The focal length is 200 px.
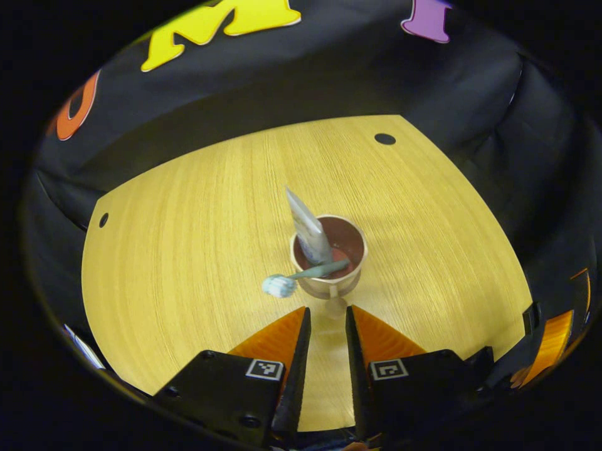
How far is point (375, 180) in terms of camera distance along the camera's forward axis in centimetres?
31.5

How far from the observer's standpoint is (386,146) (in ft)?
1.133

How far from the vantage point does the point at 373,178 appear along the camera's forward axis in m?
0.317

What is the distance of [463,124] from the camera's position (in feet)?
0.927
